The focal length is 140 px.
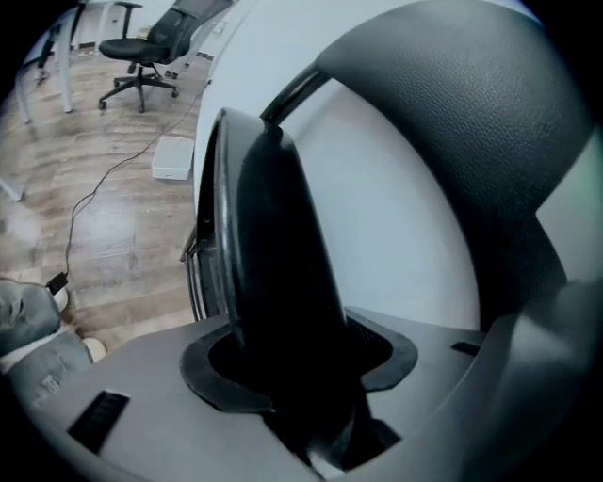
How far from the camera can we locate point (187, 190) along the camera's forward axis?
58.8cm

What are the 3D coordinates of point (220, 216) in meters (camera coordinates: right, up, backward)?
(-0.051, 0.015, -0.082)

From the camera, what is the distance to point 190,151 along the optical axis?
569 millimetres

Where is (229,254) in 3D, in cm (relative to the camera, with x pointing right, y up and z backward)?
(-4.1, -0.9, -7.6)

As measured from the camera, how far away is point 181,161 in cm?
53.4

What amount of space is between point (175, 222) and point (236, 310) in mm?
730

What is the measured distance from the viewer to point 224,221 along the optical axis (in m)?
0.08

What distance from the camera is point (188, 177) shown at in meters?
0.60

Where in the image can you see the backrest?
(471, 142)

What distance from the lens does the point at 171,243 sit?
50.8cm

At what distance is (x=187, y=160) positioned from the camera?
55.8 cm

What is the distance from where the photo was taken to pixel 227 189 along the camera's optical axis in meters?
0.09
